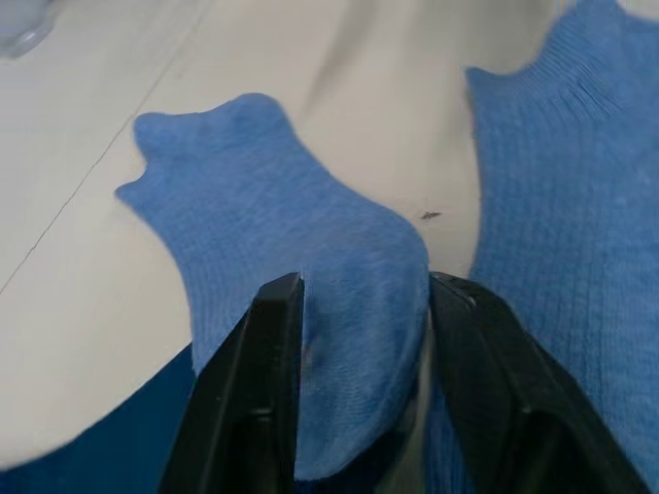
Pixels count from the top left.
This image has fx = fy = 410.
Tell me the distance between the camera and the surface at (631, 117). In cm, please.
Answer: 13.1 centimetres
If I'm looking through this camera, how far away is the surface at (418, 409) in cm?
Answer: 8.8 centimetres
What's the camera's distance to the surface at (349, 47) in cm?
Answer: 24.5 centimetres
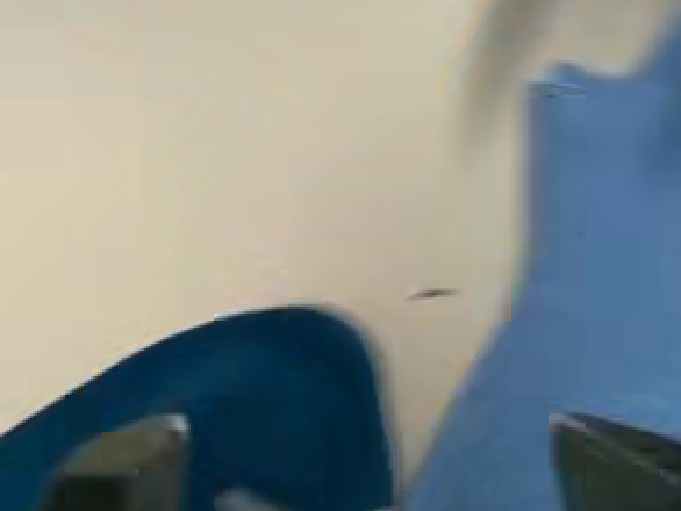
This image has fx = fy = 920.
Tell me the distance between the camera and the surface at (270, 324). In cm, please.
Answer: 19.4 centimetres
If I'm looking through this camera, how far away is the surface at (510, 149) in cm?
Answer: 24.5 centimetres
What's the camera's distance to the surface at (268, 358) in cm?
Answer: 18.9 centimetres
